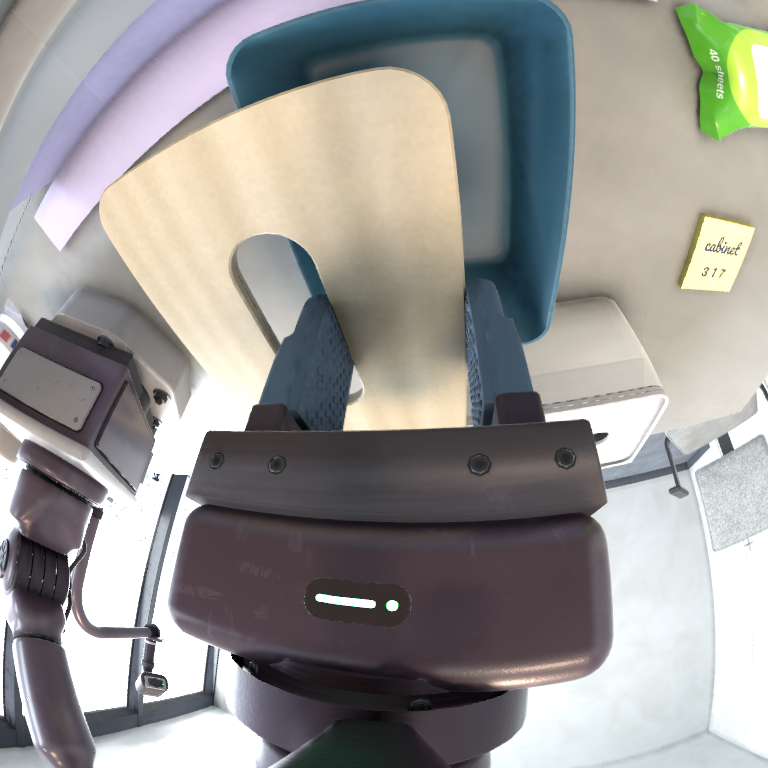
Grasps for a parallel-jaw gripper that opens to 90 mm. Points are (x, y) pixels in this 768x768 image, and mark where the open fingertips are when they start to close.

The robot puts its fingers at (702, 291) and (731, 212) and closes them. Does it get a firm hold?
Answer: Yes

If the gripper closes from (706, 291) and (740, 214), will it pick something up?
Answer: Yes

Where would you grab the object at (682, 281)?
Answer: [[704, 291], [725, 210]]

